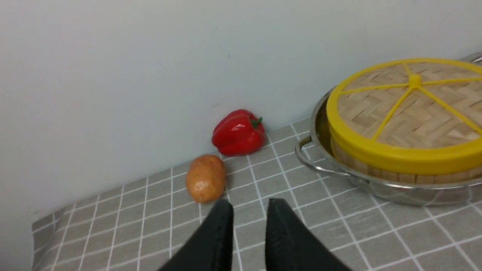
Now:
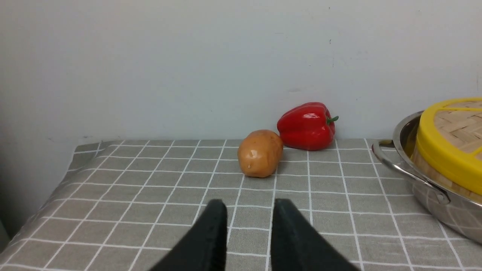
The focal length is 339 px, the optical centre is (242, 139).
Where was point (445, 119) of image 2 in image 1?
[347, 104]
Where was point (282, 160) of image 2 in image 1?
[229, 173]
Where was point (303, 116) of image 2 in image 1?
[232, 129]
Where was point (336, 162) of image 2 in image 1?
[274, 158]
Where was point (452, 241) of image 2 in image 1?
[382, 207]
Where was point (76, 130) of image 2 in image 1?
[23, 210]
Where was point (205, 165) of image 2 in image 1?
[161, 204]
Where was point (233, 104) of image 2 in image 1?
[165, 135]
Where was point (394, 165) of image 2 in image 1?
[316, 167]
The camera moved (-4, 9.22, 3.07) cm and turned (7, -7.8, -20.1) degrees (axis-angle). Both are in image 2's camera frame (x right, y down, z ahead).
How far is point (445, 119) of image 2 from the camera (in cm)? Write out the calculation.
In image 1: (347, 104)
Lens distortion: small
Corrected for the turn = (347, 104) rotated by (-7, 7.8, 20.1) degrees = (398, 193)
Parallax in y = 193 - 119 = 74 px
Pixels from centre = 193 - 139 = 54 px
Depth = (focal length * move down - pixels from centre * move ahead) / parallax = (339 * 9.22 - 54 * 3.07) / 74 = (3125.58 - 165.78) / 74 = 2959.8 / 74 = 40.0 cm
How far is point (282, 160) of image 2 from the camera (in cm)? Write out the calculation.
In image 1: (229, 173)
Lens distortion: small
Corrected for the turn = (229, 173) rotated by (-7, 7.8, 20.1) degrees = (256, 216)
Parallax in y = 216 - 160 = 56 px
Pixels from centre = 216 - 139 = 77 px
Depth = (focal length * move down - pixels from centre * move ahead) / parallax = (339 * 9.22 - 77 * 3.07) / 56 = (3125.58 - 236.39) / 56 = 2889.19 / 56 = 51.6 cm
